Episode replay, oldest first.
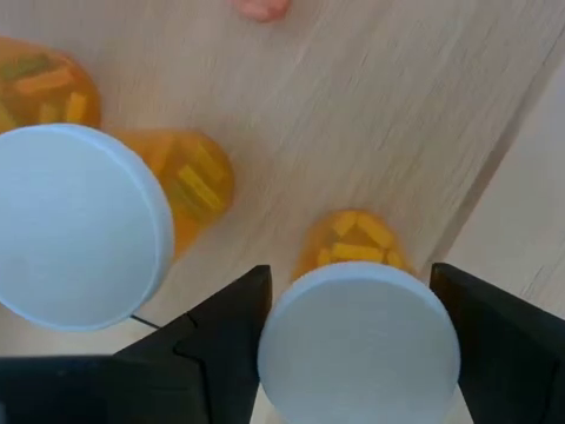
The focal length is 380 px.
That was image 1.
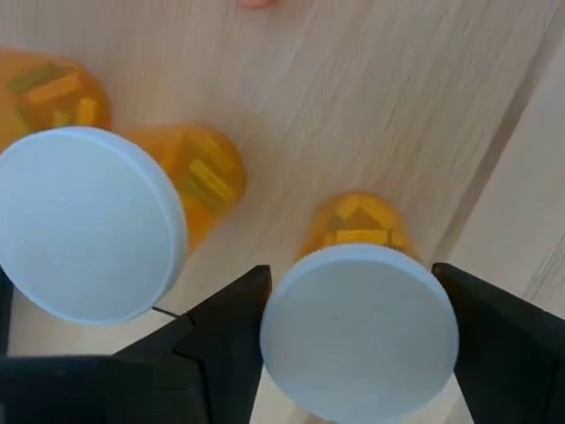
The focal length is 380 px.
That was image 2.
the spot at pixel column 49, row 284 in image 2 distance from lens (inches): 3.7
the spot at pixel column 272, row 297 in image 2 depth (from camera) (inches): 3.3
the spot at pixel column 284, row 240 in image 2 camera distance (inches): 6.0
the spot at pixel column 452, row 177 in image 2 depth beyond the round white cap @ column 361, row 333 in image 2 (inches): 2.1
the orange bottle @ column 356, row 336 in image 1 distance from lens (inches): 3.3
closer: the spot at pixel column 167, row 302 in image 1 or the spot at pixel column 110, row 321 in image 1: spot at pixel column 110, row 321 in image 1
